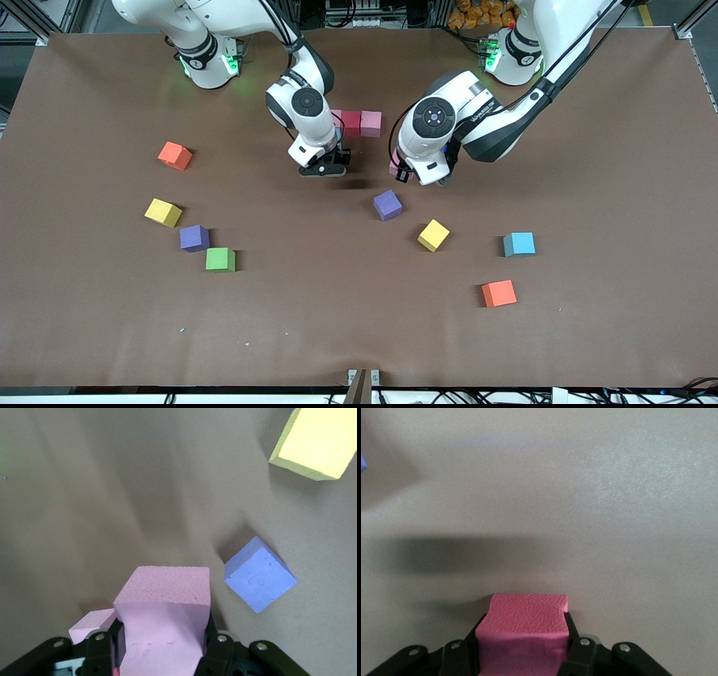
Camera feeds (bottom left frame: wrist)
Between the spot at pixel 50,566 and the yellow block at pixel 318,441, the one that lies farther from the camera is the spot at pixel 50,566.
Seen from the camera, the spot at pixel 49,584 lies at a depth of 40.5 cm.
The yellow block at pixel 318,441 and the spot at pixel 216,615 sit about 26.3 cm from each other.
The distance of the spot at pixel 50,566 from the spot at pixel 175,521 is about 25.2 cm.
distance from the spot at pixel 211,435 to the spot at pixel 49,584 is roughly 38.1 cm
